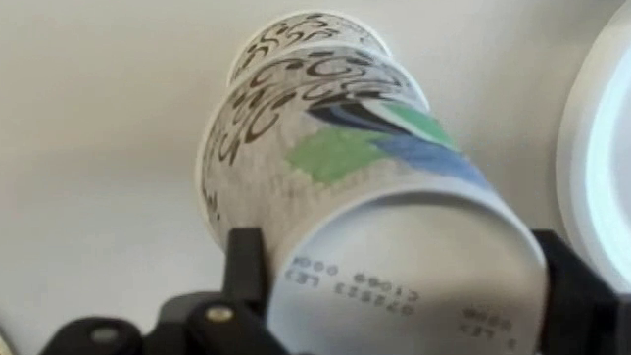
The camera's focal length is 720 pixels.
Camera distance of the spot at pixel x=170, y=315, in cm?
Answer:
12.9
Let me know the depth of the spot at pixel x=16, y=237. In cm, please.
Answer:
37.6
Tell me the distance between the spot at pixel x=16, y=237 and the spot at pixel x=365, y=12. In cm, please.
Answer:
21.8
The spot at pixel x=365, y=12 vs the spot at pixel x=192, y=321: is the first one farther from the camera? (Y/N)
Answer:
Y
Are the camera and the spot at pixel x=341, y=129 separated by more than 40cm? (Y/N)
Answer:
N
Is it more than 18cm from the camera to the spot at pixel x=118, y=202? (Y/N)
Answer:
Y
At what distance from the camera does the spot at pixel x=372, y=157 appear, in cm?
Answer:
15.4
